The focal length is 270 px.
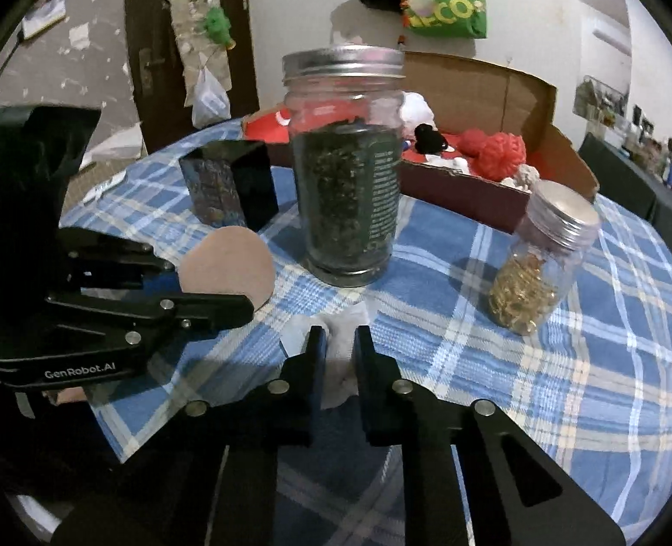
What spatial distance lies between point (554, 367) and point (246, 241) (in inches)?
7.32

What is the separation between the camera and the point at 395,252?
0.587ft

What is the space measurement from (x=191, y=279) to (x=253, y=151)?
104mm

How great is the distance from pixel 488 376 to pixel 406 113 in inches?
12.79

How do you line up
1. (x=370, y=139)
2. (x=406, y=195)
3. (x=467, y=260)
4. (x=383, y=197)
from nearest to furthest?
(x=370, y=139), (x=383, y=197), (x=467, y=260), (x=406, y=195)

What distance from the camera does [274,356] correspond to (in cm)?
13.0

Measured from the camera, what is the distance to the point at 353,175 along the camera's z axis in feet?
0.373

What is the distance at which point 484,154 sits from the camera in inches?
9.88

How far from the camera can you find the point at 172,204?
252mm

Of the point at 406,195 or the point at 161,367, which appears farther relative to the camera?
the point at 406,195

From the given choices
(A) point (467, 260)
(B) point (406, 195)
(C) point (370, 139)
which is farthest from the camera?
(B) point (406, 195)

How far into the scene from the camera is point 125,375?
0.077m

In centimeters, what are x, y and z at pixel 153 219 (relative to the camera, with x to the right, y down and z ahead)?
(-19.4, -5.5, 23.3)

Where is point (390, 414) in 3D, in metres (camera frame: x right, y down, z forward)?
(0.016, 0.042, 0.071)

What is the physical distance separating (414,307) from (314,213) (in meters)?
0.075

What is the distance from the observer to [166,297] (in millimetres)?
109

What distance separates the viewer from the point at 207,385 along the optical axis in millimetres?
117

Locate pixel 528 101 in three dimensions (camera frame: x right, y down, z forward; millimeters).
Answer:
(292, -257, 264)

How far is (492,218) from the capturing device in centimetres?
18.9

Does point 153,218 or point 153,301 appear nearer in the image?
point 153,301

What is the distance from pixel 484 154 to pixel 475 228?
133 millimetres

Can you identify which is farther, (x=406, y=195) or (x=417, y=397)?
(x=406, y=195)

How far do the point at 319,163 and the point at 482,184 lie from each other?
5.17 inches
